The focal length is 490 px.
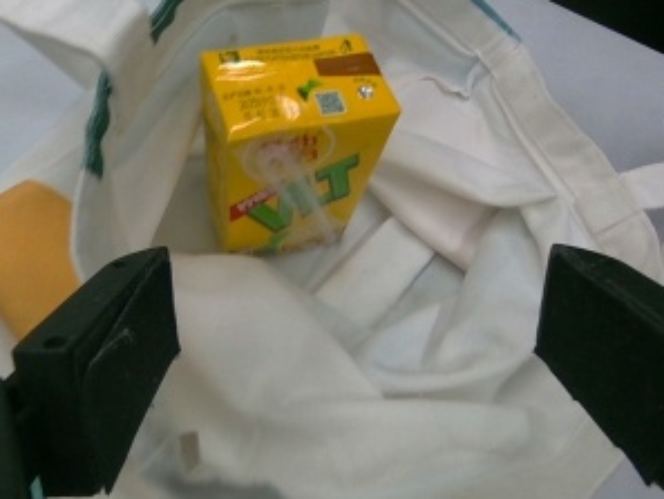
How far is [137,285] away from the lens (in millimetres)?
83

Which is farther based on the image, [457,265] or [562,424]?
[457,265]

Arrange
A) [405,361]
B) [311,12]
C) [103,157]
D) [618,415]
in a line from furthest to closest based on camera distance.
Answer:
[311,12] → [405,361] → [103,157] → [618,415]

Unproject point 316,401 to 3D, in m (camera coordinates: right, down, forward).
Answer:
(-0.006, 0.055, 0.176)

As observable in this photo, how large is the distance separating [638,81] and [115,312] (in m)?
0.446

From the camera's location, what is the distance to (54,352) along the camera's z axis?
60mm

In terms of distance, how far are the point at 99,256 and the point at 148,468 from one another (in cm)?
7.4

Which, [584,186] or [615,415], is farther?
[584,186]

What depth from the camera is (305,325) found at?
7.54 inches

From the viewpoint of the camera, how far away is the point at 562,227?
23.2cm

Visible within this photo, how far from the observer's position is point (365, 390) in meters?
0.183

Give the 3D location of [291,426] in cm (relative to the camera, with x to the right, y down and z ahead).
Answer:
(-1.4, 6.2, 17.1)

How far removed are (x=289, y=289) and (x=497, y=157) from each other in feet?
0.560

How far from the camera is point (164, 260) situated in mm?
92

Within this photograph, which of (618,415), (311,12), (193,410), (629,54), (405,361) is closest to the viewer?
(618,415)

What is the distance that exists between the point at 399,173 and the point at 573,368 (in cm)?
18.3

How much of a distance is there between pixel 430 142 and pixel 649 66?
0.269m

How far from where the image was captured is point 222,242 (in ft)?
0.766

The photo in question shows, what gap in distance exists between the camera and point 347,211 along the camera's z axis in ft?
0.767

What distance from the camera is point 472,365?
19.3cm

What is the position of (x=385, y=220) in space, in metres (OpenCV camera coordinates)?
(0.030, -0.016, 0.275)

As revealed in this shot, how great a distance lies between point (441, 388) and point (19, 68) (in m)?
0.322

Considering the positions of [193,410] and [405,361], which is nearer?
[193,410]
